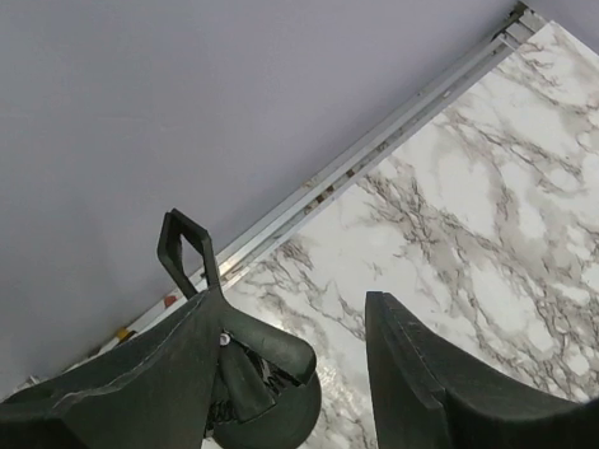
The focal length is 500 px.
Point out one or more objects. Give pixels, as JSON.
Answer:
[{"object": "small clip stand", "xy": [258, 393]}]

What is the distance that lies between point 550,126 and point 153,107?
1.596 feet

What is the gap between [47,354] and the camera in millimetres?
435

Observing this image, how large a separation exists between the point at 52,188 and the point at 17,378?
23.4 centimetres

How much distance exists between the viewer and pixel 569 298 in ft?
1.658

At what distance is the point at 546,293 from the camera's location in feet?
1.660

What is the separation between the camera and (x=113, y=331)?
0.498 m

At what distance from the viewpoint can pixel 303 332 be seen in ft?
1.579

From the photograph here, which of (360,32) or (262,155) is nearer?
(360,32)

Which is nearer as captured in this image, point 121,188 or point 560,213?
point 121,188

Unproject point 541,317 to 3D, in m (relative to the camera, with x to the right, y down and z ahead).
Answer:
(0.248, 0.095, 0.496)

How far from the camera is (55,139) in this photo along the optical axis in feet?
0.855

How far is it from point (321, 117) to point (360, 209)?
11.2cm

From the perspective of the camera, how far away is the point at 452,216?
1.758 ft

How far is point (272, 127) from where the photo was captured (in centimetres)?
42.3

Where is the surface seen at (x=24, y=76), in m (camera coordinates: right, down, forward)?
(-0.120, -0.064, 0.222)

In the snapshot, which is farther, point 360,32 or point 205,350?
point 360,32

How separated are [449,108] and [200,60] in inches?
14.95
